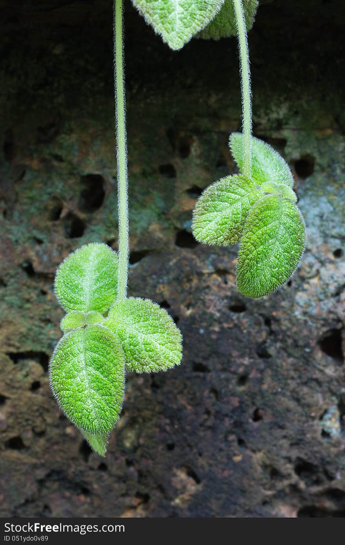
| farther object (the leaf with hairy edge seen at (89, 377) | the point at (342, 171)) | The point at (342, 171). |
| farther object (the point at (304, 76) | the point at (98, 360)) | The point at (304, 76). |
| viewer distance to the point at (337, 210) | 39.5 cm. |
| range the point at (342, 171) to the leaf with hairy edge seen at (89, 377) | 20.0 cm. |
| the point at (337, 210) ↔ the point at (304, 76) distance | 7.6 cm. |
